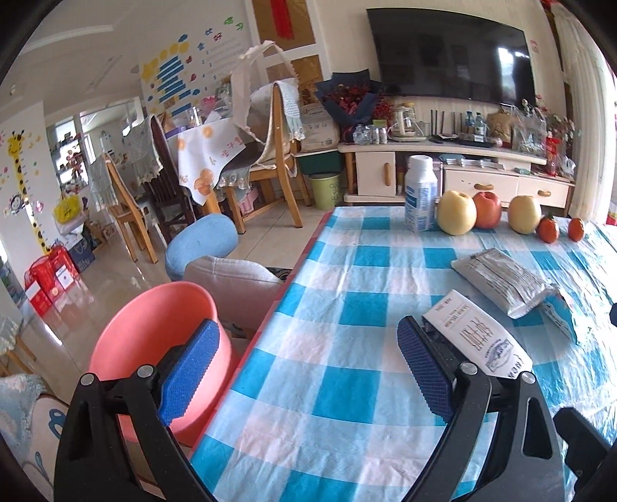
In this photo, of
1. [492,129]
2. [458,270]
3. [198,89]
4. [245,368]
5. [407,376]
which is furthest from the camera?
[198,89]

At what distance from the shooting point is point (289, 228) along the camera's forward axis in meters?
1.53

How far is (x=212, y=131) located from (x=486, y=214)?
130.5 centimetres

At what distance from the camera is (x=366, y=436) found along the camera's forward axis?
0.498 ft

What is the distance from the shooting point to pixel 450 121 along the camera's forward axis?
1248 millimetres

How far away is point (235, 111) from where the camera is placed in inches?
43.02

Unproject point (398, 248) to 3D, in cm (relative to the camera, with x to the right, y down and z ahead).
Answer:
(14.5, -1.2, 37.2)

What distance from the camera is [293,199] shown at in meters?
1.40

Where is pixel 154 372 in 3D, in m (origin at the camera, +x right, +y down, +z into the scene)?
(-0.055, 0.041, 0.063)

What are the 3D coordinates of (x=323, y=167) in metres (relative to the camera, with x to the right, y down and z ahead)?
(0.087, -0.580, 1.495)

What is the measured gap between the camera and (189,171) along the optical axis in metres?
1.08

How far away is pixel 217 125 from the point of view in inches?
43.95

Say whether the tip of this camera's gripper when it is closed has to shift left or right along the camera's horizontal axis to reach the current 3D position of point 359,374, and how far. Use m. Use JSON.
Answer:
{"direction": "right", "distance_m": 0.048}

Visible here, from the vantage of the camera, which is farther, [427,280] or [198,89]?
[198,89]

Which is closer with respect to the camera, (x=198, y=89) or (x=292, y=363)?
(x=292, y=363)

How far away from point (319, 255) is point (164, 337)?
0.29 m

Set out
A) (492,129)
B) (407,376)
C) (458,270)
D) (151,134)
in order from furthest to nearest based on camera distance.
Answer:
(492,129), (151,134), (458,270), (407,376)

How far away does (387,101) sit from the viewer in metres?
1.29

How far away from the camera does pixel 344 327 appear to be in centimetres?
26.0

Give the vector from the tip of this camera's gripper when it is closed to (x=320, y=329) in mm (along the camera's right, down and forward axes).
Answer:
(12, 51, 133)

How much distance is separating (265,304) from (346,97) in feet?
4.46

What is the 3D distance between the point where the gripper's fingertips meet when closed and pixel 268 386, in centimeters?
13.0

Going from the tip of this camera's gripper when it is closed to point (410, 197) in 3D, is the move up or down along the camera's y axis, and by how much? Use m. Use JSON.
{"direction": "up", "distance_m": 0.137}

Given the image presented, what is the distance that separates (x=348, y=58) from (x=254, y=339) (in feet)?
5.71

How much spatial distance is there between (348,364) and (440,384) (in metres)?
0.17

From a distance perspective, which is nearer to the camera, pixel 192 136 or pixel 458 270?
pixel 458 270

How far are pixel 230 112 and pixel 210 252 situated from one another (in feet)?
3.25
